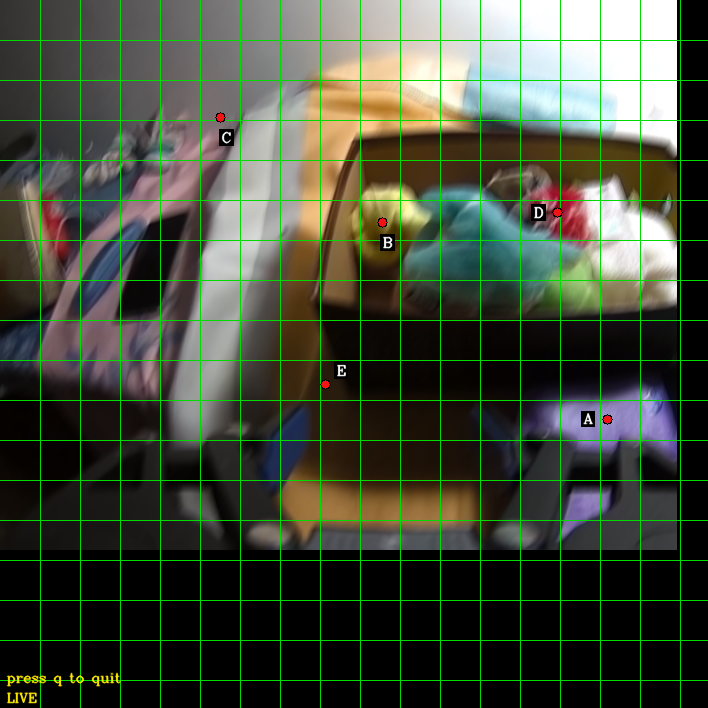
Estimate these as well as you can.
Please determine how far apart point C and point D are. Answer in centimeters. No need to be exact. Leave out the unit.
61

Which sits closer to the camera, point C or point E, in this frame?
point E

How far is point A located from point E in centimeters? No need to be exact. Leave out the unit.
21

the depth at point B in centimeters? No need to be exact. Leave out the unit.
35

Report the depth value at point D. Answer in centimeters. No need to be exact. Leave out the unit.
28

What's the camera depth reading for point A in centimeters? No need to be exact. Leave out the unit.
20

